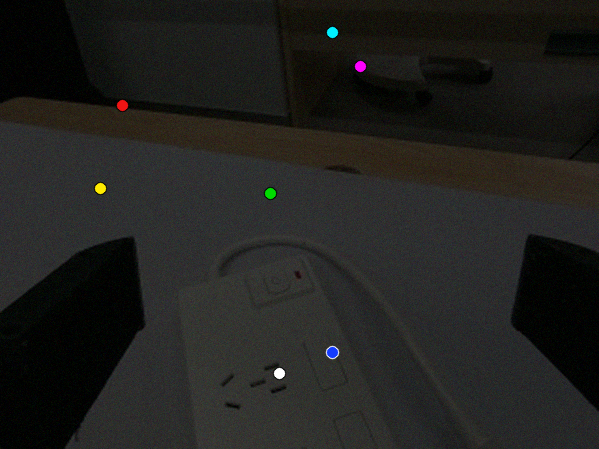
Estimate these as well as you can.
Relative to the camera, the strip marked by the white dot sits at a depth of 205mm.
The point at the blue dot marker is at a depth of 210mm.
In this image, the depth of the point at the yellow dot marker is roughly 381mm.
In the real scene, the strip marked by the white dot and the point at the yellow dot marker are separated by 273mm, point to point.
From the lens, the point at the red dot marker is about 1598mm away.
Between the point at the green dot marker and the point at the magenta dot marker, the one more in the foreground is the point at the green dot marker.
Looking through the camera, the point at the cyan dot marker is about 1278mm away.
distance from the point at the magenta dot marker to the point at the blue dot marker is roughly 1713mm
